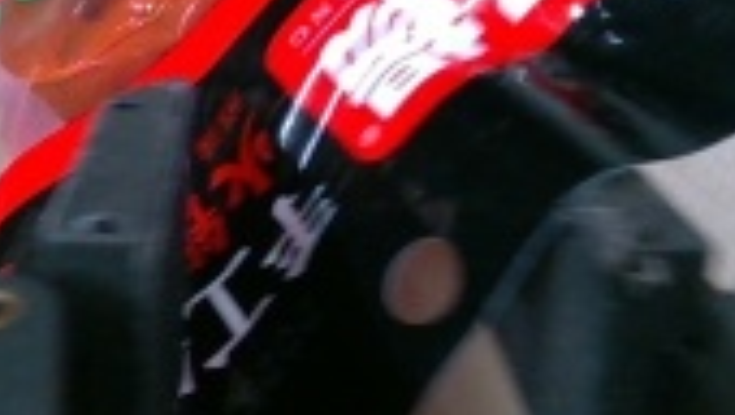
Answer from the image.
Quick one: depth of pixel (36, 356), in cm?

approx. 6 cm

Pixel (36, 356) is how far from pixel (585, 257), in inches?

approx. 2 in

